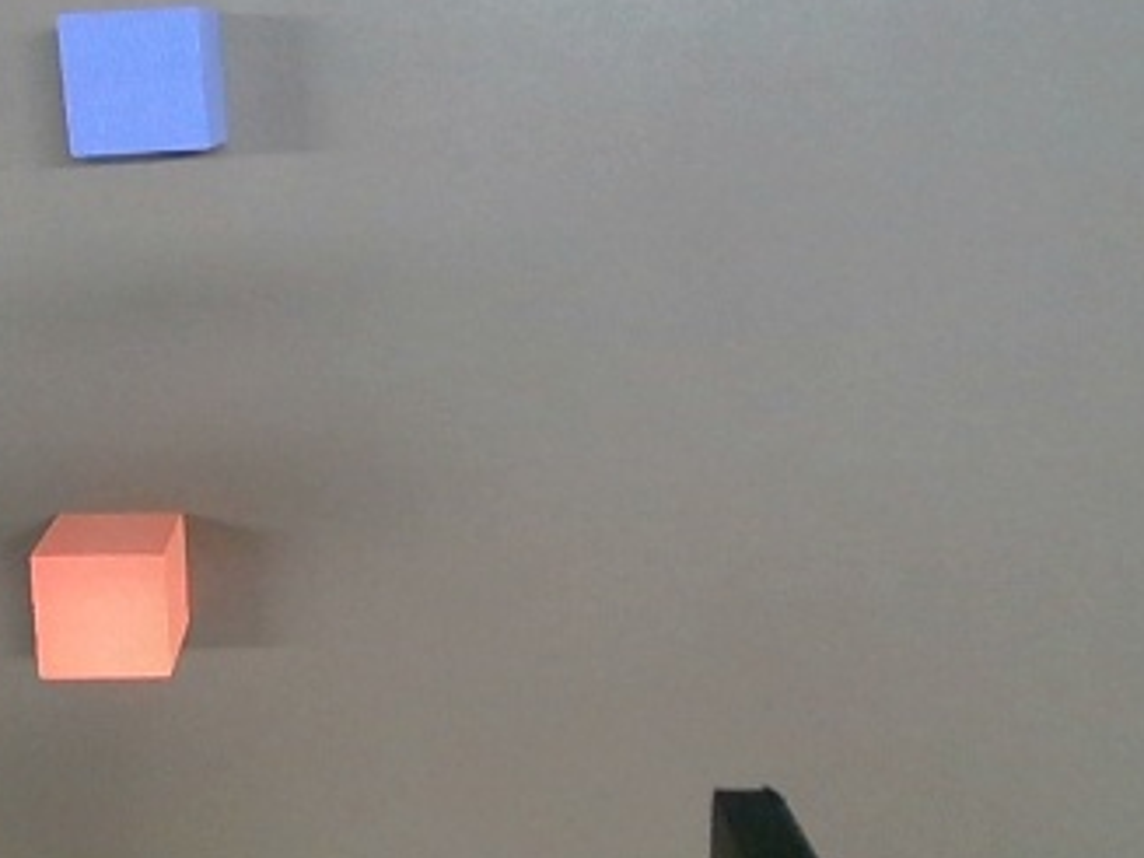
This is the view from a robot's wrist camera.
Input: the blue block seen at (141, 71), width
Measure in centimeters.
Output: 6.8 cm wide.
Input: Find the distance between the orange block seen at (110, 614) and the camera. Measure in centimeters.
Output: About 62.5 cm from the camera.
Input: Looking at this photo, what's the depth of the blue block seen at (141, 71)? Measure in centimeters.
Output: 57.8 cm or so.
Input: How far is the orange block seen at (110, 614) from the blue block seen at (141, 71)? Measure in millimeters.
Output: Best guess: 247 mm.
